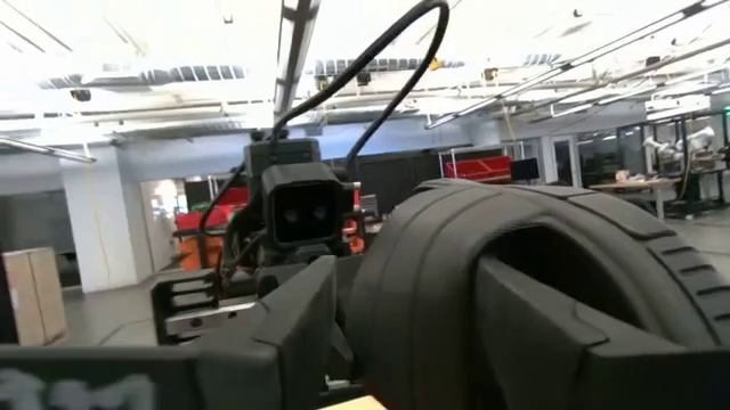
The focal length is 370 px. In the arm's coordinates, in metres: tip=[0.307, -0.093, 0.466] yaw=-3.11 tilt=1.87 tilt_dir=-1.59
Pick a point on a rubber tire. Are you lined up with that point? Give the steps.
Rubber tire: at (408, 308)
Where the gripper would land, going straight down: (401, 270)
Error right in the image ≈ 0.001 m
Error up in the image ≈ 0.010 m (measured in the arm's xy plane; from this camera angle, the point appears below the landing spot)
Image right, in the arm's axes = (cos(yaw), sin(yaw)) = (cos(-3.11), sin(-3.11)) = (-1.000, -0.032)
Image up, in the arm's axes = (-sin(yaw), cos(yaw)) = (0.032, -1.000)
Move = error right · image right + error up · image up = 0.001 · (-1.000, -0.032) + 0.010 · (0.032, -1.000) = (-0.001, -0.010) m
Target = tip + move = (0.307, -0.093) + (-0.001, -0.010) = (0.306, -0.103) m
Length of the move = √((-0.001)² + (-0.010)²) = 0.010 m
Lined up (within 0.02 m)? 0.010 < 0.02, so yes
